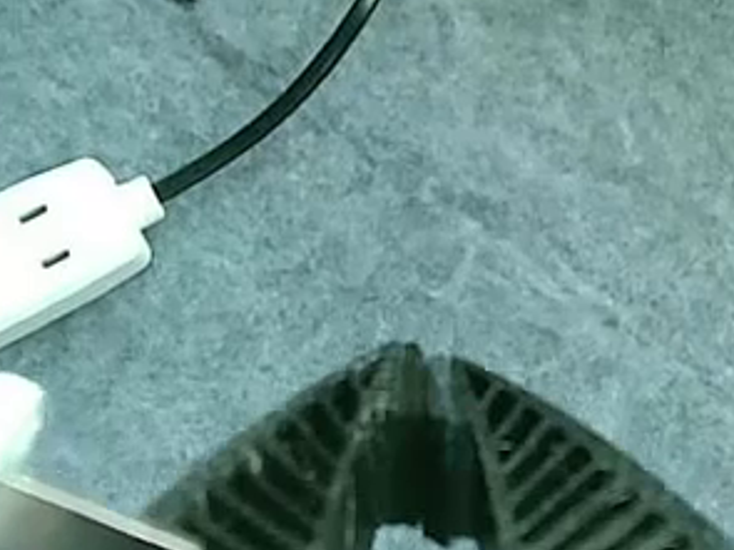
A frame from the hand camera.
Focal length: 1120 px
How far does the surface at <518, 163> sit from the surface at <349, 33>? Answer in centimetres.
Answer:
About 5.6 cm, straight-line.
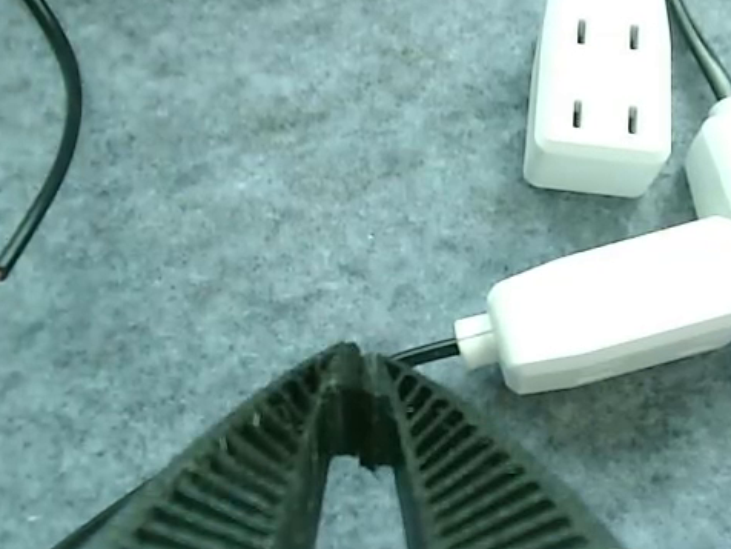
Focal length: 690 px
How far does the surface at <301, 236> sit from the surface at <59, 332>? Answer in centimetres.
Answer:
About 5.9 cm, straight-line.
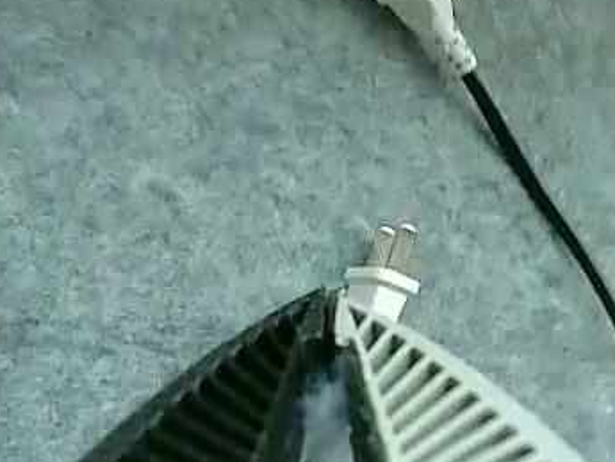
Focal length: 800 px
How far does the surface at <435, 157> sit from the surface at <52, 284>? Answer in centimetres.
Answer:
About 12.2 cm, straight-line.
